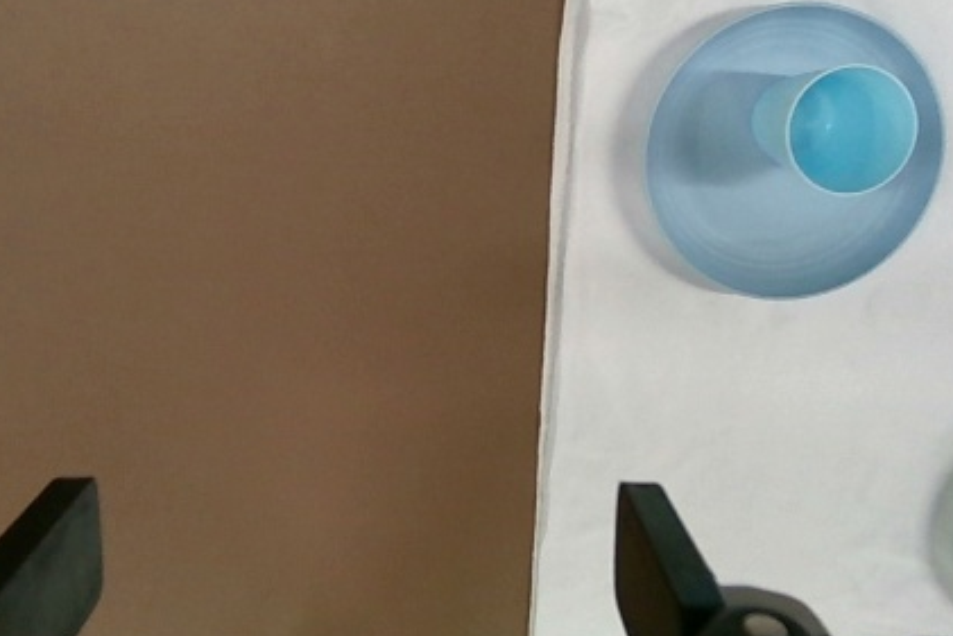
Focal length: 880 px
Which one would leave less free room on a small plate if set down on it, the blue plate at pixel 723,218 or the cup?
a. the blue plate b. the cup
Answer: a. the blue plate
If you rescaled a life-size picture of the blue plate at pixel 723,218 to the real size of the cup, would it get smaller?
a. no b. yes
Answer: b. yes
